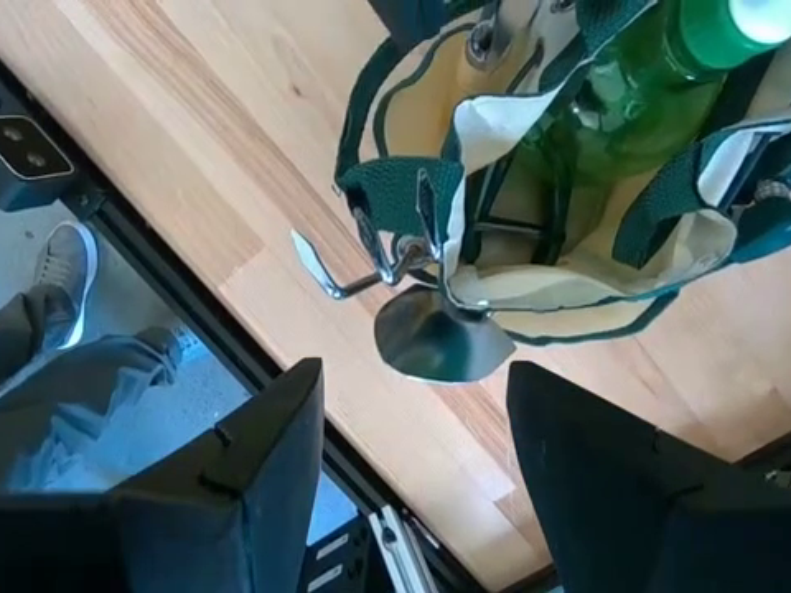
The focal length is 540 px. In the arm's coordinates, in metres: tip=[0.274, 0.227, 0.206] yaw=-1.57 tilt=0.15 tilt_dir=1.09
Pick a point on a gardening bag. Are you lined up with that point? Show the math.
Gardening bag: pixel (556, 305)
Spot straight below the gripper: (433, 288)
Gap right in the image ≈ 0.043 m
Gap up in the image ≈ -0.008 m
Image right, in the arm's axes = (cos(yaw), sin(yaw)) = (cos(-1.57), sin(-1.57)) = (0.001, -1.000)
Image up, in the arm's axes = (-sin(yaw), cos(yaw)) = (1.000, 0.001)
Move = gap right × image right + gap up × image up = 0.043 × (0.001, -1.000) + (-0.008) × (1.000, 0.001) = (-0.008, -0.043) m
New position = tip + move = (0.274, 0.227) + (-0.008, -0.043) = (0.266, 0.184) m
Distance to move = √((-0.008)² + (-0.043)²) = 0.044 m
Lined up (within 0.02 m)? 0.044 ≥ 0.02, so no
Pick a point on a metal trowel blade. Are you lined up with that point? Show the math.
Metal trowel blade: pixel (442, 336)
Spot straight below the gripper: (433, 288)
Gap right in the image ≈ 0.003 m
Gap up in the image ≈ -0.014 m
Image right, in the arm's axes = (cos(yaw), sin(yaw)) = (cos(-1.57), sin(-1.57)) = (0.001, -1.000)
Image up, in the arm's axes = (-sin(yaw), cos(yaw)) = (1.000, 0.001)
Move = gap right × image right + gap up × image up = 0.003 × (0.001, -1.000) + (-0.014) × (1.000, 0.001) = (-0.014, -0.003) m
New position = tip + move = (0.274, 0.227) + (-0.014, -0.003) = (0.260, 0.224) m
Distance to move = √((-0.014)² + (-0.003)²) = 0.014 m
Lined up (within 0.02 m)? 0.014 < 0.02, so yes
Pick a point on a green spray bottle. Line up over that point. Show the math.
Green spray bottle: pixel (622, 99)
Spot straight below the gripper: (433, 288)
Gap right in the image ≈ 0.069 m
Gap up in the image ≈ 0.062 m
Image right, in the arm's axes = (cos(yaw), sin(yaw)) = (cos(-1.57), sin(-1.57)) = (0.001, -1.000)
Image up, in the arm's axes = (-sin(yaw), cos(yaw)) = (1.000, 0.001)
Move = gap right × image right + gap up × image up = 0.069 × (0.001, -1.000) + 0.062 × (1.000, 0.001) = (0.062, -0.069) m
New position = tip + move = (0.274, 0.227) + (0.062, -0.069) = (0.336, 0.158) m
Distance to move = √(0.062² + (-0.069)²) = 0.093 m
Lined up to begin with (within 0.02 m)? 0.093 ≥ 0.02, so no
